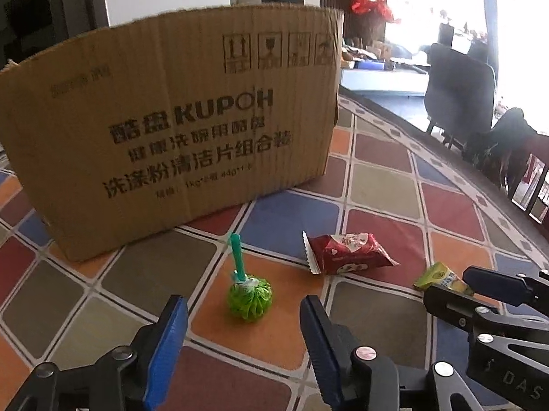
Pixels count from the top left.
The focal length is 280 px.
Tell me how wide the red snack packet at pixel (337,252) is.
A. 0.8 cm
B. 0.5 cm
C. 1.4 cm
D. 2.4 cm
D
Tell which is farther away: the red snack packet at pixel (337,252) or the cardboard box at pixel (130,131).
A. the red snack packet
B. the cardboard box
A
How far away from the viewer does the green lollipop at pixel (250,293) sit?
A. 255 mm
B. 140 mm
B
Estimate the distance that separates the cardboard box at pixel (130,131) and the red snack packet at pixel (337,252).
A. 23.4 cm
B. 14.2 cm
B
